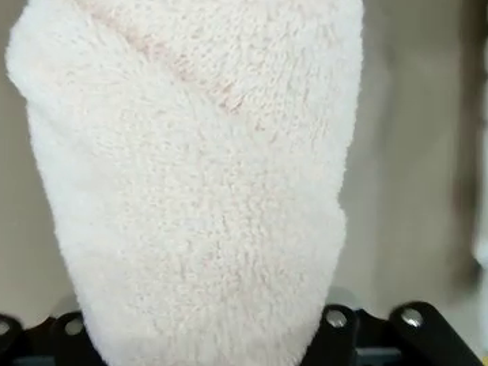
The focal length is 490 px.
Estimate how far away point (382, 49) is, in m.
0.174
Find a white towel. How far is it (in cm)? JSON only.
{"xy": [186, 75], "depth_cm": 8.5}
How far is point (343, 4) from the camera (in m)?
0.087
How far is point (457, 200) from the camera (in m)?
0.209
